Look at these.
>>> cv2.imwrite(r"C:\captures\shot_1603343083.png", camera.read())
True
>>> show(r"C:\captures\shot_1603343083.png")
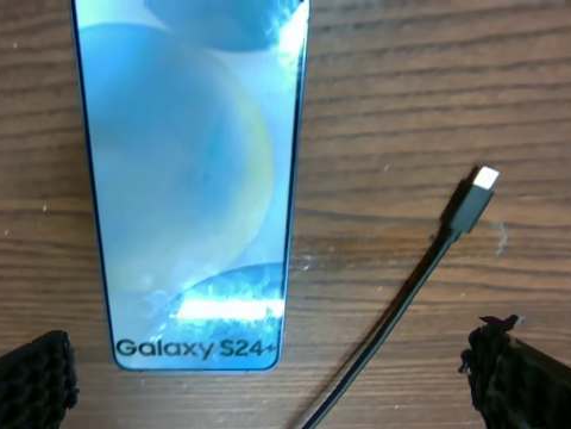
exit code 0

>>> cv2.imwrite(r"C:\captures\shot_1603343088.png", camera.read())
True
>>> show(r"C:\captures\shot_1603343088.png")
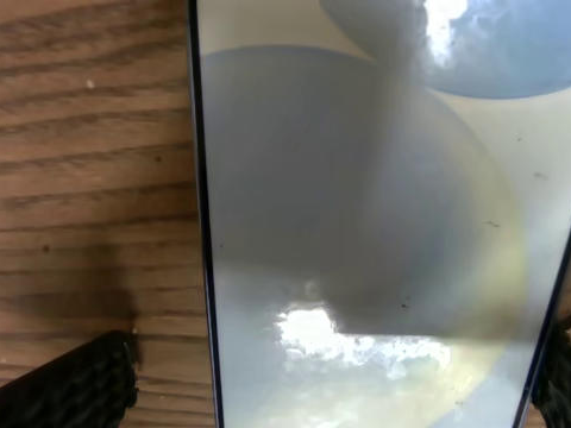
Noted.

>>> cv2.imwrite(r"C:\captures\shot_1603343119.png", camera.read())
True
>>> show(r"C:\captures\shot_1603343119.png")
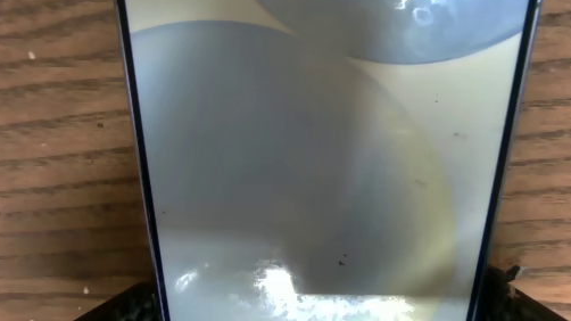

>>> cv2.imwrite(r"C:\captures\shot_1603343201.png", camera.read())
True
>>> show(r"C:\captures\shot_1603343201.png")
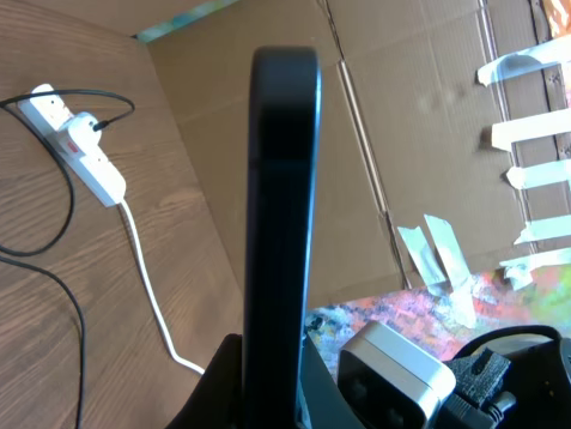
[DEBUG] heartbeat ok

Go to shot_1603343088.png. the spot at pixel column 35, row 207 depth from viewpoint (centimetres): 9
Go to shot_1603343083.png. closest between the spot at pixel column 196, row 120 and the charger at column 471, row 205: spot at pixel column 196, row 120
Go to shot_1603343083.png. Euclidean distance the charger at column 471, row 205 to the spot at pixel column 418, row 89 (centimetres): 5
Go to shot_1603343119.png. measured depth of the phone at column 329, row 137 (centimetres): 7
